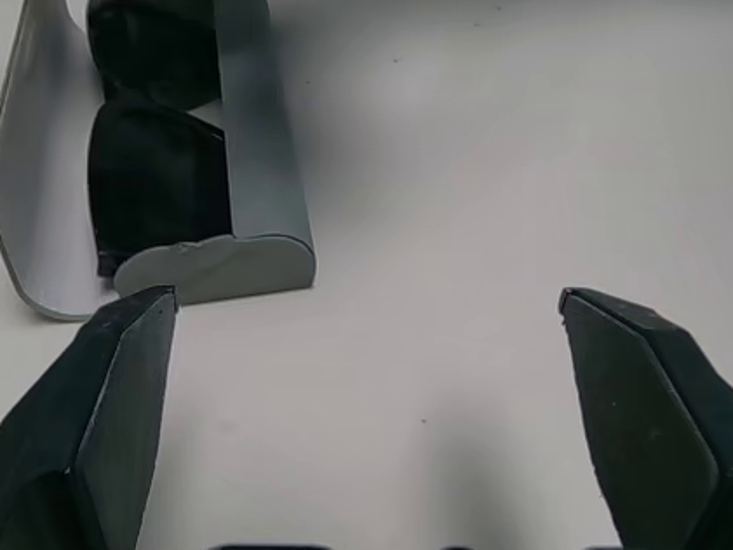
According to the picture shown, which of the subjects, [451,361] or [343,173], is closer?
[451,361]

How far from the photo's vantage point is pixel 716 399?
8.8cm

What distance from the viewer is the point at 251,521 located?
16.0 cm

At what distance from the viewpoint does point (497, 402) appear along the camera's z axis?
179mm

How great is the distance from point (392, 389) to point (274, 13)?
192mm

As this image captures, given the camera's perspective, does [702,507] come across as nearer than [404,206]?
Yes

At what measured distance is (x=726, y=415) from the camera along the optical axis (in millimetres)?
86

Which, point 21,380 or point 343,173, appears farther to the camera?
point 343,173

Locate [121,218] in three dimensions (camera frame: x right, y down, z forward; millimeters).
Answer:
(-72, -17, 194)

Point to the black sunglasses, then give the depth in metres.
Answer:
(155,173), 0.204 metres

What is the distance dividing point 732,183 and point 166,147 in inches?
7.18

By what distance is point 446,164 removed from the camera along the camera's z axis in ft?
0.772

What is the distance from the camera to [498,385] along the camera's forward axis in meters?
0.182

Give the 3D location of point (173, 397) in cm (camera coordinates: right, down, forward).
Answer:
(-5.2, 3.3, 18.0)

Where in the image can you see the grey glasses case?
(262, 110)

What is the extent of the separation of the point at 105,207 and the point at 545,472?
142mm

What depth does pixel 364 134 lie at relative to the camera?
0.245 meters

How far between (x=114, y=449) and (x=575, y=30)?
26.1cm

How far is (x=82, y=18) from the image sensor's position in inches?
11.69
